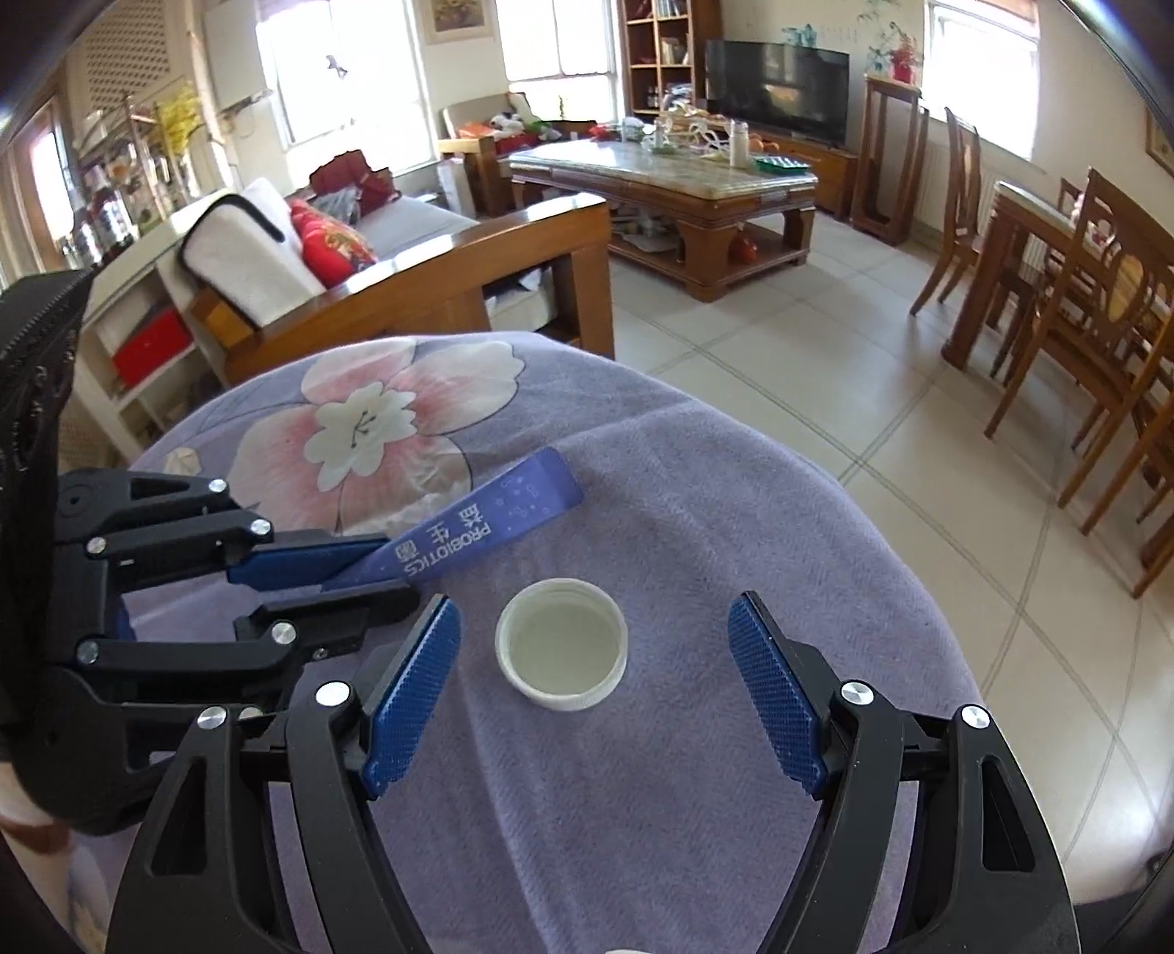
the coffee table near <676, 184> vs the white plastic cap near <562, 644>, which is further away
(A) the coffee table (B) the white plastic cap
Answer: A
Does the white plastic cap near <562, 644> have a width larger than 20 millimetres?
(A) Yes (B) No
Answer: A
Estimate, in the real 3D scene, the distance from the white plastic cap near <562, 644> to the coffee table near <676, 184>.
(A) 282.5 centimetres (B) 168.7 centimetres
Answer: B
